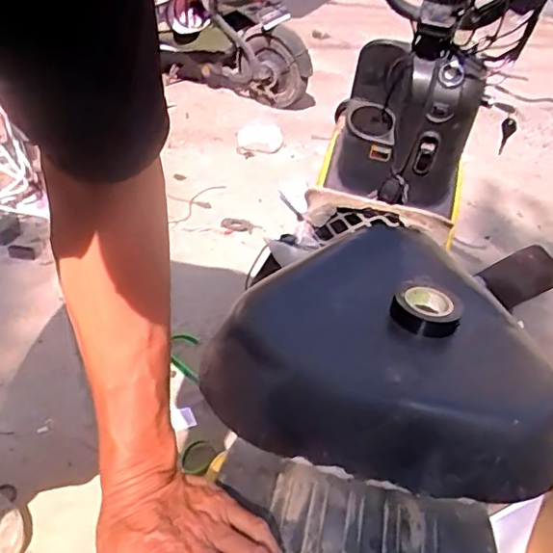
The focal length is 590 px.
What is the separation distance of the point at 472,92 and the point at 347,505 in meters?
0.653

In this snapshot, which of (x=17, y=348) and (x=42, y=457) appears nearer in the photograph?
(x=42, y=457)

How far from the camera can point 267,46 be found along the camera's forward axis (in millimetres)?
2343

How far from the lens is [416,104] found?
892mm

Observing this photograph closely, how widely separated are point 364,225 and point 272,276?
0.531 m

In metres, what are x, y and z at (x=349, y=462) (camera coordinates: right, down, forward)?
(0.051, 0.130, 0.409)

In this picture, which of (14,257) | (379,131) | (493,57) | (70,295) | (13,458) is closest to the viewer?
(70,295)

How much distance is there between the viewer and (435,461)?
400 mm

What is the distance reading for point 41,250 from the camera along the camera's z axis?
165.3cm

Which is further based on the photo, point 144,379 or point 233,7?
point 233,7

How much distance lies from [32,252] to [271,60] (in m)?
1.264

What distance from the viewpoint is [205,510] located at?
44.4 cm

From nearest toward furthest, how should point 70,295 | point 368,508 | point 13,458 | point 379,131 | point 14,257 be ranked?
point 70,295 → point 368,508 → point 379,131 → point 13,458 → point 14,257

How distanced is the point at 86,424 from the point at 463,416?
96.4 cm

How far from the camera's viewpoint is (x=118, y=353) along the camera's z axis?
0.430 metres

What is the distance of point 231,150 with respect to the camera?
2179 mm

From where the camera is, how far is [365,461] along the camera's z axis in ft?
1.332

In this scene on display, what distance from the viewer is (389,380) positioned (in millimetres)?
411

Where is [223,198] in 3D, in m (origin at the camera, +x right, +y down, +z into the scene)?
(-0.177, -0.257, 1.937)

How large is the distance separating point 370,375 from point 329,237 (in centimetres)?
66.8

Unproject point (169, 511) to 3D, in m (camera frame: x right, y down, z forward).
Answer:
(-0.081, 0.176, 0.440)

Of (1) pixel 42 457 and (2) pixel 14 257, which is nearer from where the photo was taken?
(1) pixel 42 457
